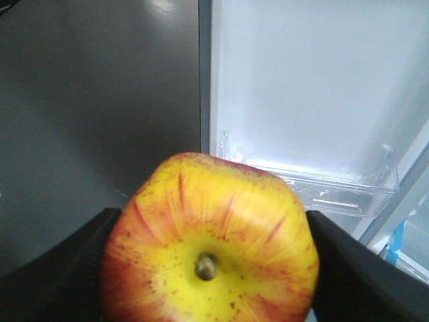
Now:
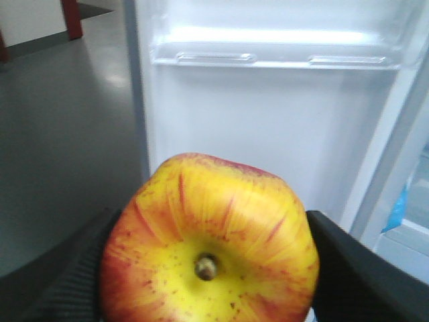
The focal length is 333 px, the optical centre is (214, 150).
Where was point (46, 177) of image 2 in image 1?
[93, 92]
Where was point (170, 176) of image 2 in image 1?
moved
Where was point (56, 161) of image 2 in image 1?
[103, 78]
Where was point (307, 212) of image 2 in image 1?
on the gripper
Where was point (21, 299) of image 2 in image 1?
on the gripper
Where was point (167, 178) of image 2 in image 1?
moved
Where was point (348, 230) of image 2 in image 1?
[403, 166]
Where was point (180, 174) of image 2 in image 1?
moved
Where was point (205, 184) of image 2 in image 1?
moved
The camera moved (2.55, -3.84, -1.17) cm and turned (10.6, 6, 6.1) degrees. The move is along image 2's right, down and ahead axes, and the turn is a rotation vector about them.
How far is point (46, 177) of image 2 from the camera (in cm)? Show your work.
Same point in image 1: (93, 92)
Lens distortion: small
Corrected for the turn = (93, 92) rotated by (-10.6, -6, -6.1) degrees = (51, 168)
Disparity in y = 168 - 177 = -9 px, too small to triangulate
Estimated depth ~ 156.3 cm
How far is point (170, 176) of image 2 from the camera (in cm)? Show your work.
Same point in image 1: it moved, so can't triangulate
Estimated depth ~ 9.8 cm
